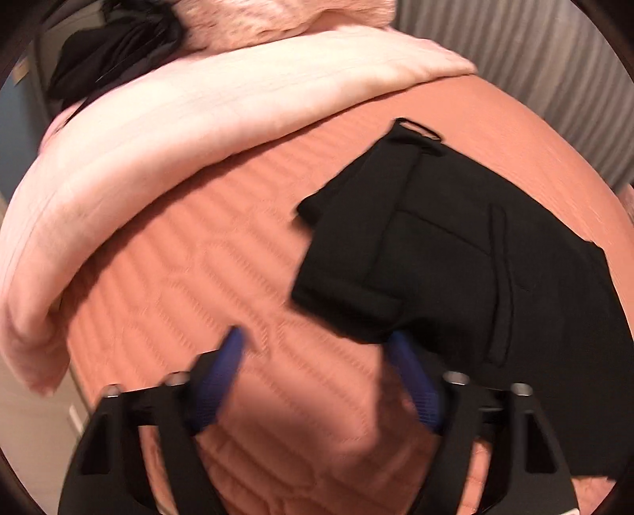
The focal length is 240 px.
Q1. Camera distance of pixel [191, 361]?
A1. The depth is 4.2 in.

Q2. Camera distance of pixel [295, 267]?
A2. The depth is 5.4 in.

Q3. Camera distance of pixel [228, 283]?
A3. The depth is 5.1 in.

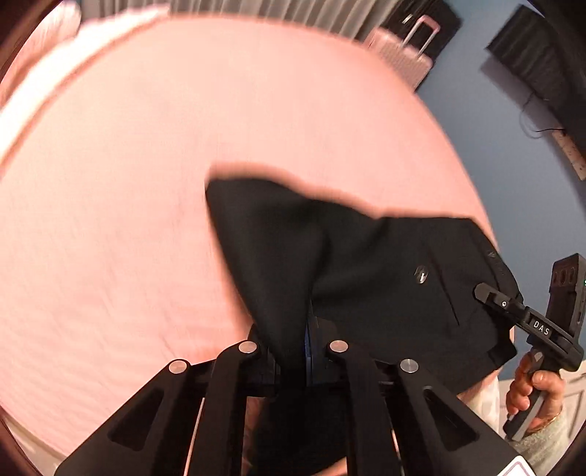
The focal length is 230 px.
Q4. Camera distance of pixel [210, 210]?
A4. The depth is 8.5 in.

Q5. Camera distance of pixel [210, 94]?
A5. The depth is 11.9 in.

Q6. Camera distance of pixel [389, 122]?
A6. The depth is 17.6 in.

